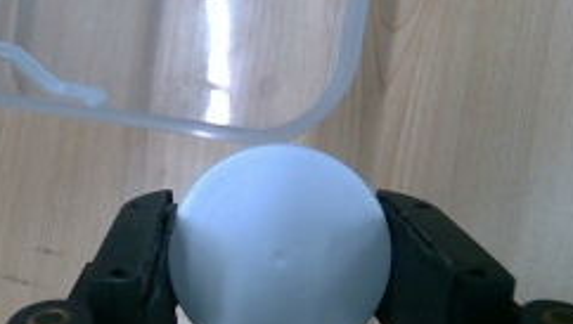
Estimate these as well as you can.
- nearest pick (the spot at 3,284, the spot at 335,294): The spot at 335,294
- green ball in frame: No
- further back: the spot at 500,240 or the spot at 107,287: The spot at 500,240
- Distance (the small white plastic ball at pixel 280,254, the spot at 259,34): 20.2 cm
